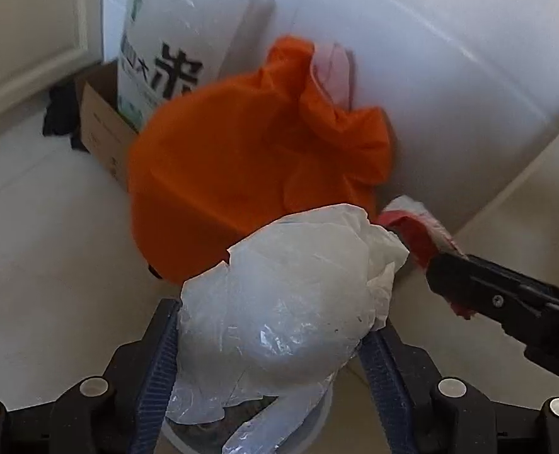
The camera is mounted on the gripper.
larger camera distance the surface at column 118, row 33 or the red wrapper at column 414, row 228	the surface at column 118, row 33
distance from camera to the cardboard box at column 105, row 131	0.76m
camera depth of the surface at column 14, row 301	0.67m
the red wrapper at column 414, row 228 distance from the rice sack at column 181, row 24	0.51m
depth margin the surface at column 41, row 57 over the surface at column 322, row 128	0.26m
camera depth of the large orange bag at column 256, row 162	0.52m
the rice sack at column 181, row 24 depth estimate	0.53m
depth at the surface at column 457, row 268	0.16m
